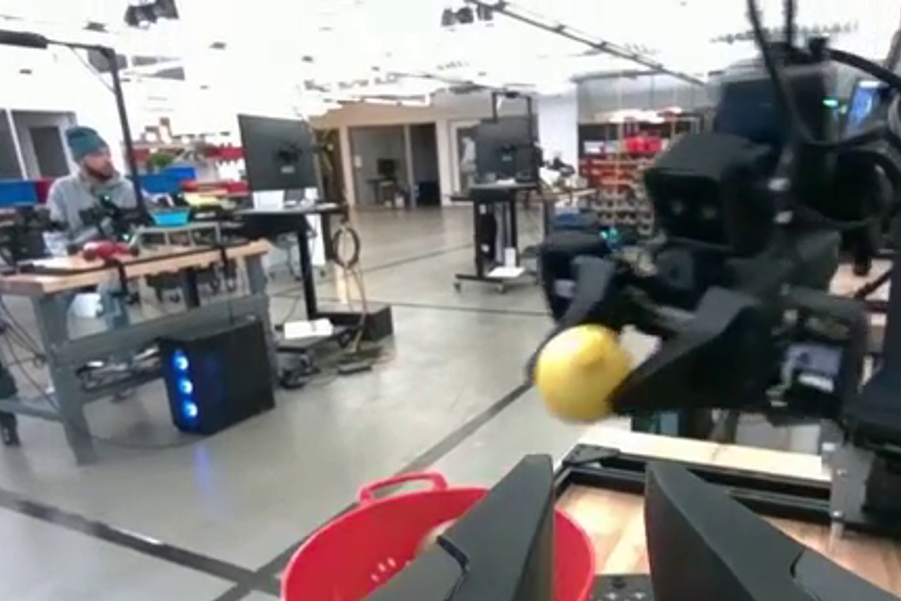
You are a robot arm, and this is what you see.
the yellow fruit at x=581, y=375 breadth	4 cm.
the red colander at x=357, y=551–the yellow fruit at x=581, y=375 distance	17 cm.
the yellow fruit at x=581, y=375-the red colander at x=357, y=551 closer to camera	The yellow fruit.
